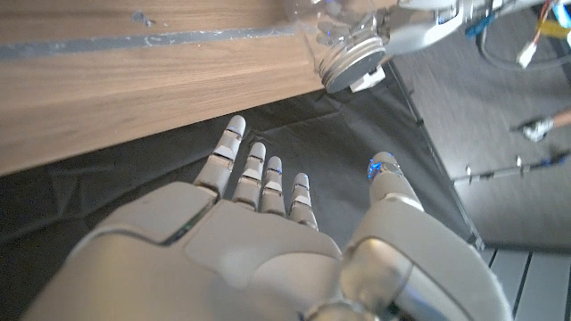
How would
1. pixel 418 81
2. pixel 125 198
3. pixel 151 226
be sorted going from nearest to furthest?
pixel 151 226
pixel 125 198
pixel 418 81

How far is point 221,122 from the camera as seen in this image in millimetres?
504

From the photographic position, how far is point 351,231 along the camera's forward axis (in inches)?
23.85

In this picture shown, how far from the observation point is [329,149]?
0.64 metres

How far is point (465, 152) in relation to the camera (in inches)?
75.78

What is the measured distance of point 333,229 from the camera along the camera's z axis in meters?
0.58

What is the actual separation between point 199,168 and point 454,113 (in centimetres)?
221.1

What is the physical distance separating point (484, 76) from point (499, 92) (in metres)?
0.17

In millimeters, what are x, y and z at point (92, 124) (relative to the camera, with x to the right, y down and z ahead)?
(-305, -62, 308)

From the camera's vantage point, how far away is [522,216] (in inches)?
77.72

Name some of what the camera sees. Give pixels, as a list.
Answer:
- lid [353, 66]

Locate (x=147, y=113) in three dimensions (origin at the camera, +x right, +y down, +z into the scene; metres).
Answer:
(-0.249, -0.088, 0.349)

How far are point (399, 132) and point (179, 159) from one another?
0.82 metres

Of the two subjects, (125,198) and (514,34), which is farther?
(514,34)

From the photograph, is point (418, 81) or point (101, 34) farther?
point (418, 81)

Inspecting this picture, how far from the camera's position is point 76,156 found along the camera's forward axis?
0.37 m

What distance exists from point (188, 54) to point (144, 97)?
0.10m

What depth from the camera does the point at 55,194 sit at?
35.3cm
